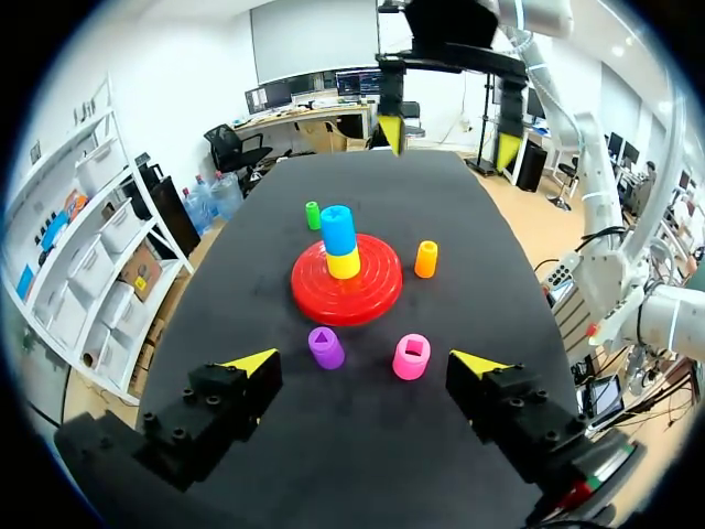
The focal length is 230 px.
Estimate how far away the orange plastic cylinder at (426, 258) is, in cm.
35.7
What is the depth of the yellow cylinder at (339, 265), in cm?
32.3
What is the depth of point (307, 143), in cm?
253.5
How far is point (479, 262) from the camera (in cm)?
37.2
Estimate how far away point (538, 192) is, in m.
1.896
